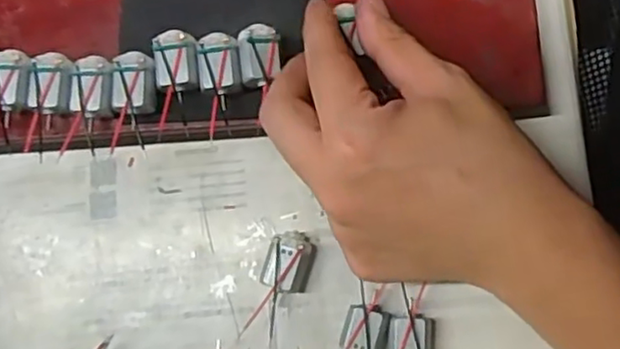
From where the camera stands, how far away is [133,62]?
0.991 ft

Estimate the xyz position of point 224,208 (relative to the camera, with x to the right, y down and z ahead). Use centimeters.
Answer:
(-4.2, 1.7, 32.6)

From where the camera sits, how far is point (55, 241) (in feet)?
1.09

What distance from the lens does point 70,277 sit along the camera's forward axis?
1.077 ft

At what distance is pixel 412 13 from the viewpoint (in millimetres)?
297

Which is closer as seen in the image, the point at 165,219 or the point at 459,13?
the point at 459,13

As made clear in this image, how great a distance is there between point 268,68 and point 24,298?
0.17 meters

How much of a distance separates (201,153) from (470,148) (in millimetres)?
152

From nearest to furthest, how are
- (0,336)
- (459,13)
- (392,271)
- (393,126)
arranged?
(393,126), (392,271), (459,13), (0,336)

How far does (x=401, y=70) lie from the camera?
0.27 m

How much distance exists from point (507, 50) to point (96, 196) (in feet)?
0.71

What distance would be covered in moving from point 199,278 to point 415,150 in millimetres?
141

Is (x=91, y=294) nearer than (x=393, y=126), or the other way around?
(x=393, y=126)

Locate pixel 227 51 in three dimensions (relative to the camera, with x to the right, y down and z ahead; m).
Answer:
(-0.037, -0.056, 0.296)

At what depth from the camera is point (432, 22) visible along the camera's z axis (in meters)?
0.30

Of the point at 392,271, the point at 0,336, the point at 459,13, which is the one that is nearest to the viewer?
the point at 392,271

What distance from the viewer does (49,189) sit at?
1.109 ft

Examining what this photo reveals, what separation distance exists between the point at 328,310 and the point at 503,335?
8.4 centimetres

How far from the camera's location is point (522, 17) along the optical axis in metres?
0.30

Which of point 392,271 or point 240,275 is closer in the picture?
point 392,271

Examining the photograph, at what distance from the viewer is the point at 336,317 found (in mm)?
309

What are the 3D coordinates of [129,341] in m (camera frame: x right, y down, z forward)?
(-0.087, 0.081, 0.321)

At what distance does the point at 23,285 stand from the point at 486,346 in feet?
0.75
